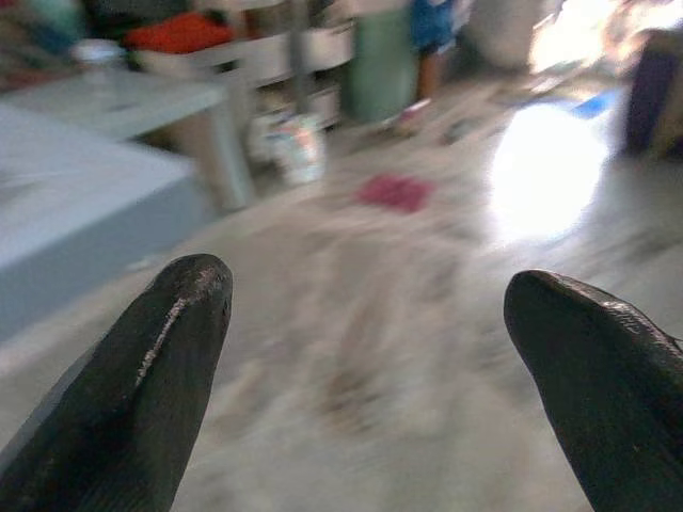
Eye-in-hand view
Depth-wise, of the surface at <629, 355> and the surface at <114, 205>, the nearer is the surface at <629, 355>.
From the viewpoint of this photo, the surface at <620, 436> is sixty-seven millimetres away.
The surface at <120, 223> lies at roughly two hundred sixty-five millimetres from the camera.
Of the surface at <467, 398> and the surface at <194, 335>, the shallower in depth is the surface at <194, 335>.
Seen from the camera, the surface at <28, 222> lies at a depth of two hundred seventy millimetres.
